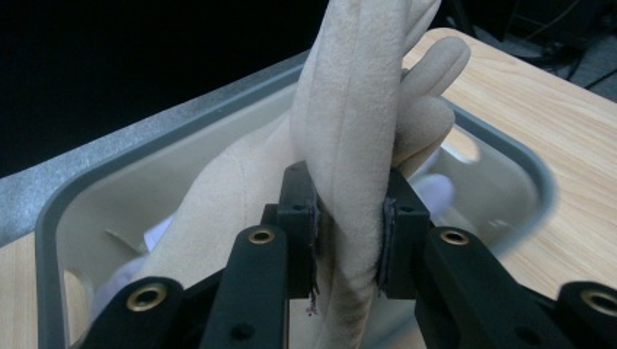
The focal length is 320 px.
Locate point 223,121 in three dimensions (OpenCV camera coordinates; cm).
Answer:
(-6.6, -4.1, 24.7)

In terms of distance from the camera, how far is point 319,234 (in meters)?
0.09

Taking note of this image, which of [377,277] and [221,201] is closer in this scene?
[377,277]

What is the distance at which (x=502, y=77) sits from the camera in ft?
1.15

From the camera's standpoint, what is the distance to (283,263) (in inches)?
2.45

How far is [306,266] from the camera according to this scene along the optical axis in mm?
79

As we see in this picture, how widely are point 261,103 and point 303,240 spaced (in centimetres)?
19.6

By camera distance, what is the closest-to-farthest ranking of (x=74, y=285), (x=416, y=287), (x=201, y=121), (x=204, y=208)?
(x=416, y=287)
(x=204, y=208)
(x=74, y=285)
(x=201, y=121)

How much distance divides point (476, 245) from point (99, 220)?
25.0 centimetres

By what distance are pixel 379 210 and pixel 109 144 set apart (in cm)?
136.1

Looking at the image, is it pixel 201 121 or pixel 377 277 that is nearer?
pixel 377 277

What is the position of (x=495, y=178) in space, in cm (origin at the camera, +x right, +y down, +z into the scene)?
(12.1, 0.3, 20.3)

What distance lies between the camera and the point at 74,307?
0.609 feet

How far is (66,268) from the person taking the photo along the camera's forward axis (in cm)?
18.7

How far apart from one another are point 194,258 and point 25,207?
4.427 feet

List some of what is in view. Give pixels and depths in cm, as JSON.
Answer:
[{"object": "grey tub", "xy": [51, 218], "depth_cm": 19.7}]

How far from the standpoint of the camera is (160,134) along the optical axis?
0.759 feet

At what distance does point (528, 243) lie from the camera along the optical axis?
9.24 inches
